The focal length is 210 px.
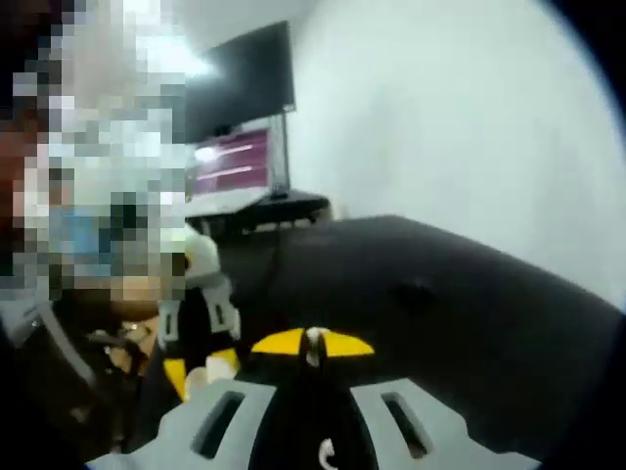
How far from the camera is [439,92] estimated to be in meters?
0.40

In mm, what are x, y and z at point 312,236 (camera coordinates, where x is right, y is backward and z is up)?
(-4, -575, 0)

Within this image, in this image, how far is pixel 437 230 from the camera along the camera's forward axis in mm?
540

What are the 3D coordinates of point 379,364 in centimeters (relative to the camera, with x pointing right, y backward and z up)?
(2.6, -6.9, -5.1)

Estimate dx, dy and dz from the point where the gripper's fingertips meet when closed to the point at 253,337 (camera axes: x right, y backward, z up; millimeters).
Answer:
(-79, -81, -59)

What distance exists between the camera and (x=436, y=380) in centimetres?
12.5

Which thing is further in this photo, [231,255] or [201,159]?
[201,159]

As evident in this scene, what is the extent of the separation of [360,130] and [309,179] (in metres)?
0.78

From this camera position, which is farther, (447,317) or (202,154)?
(202,154)

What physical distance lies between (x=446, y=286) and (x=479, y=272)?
96 mm

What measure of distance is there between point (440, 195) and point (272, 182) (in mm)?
540

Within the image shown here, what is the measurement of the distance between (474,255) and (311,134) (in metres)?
1.33

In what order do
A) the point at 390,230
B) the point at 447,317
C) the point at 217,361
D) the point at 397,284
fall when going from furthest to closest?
the point at 390,230, the point at 397,284, the point at 447,317, the point at 217,361

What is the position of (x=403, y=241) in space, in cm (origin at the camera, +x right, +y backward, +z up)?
(22.1, -48.0, -1.2)

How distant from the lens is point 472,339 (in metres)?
0.16

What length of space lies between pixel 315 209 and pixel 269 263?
99.8 centimetres

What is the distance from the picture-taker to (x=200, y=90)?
0.57 m

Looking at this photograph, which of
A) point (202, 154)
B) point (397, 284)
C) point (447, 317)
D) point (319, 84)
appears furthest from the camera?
point (319, 84)

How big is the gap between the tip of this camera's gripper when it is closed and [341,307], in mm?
137

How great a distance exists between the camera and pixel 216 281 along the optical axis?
0.20 metres

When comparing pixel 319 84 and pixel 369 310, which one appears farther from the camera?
pixel 319 84

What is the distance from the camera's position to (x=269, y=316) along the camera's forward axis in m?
0.25

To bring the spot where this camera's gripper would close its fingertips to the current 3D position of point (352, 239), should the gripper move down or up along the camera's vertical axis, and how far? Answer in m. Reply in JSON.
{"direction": "up", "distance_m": 0.048}

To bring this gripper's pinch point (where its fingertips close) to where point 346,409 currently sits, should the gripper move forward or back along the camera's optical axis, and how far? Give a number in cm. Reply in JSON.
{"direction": "back", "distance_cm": 7.7}

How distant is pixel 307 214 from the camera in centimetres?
137.4

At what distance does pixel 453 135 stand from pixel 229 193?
0.71 meters

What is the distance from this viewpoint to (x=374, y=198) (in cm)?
88.6
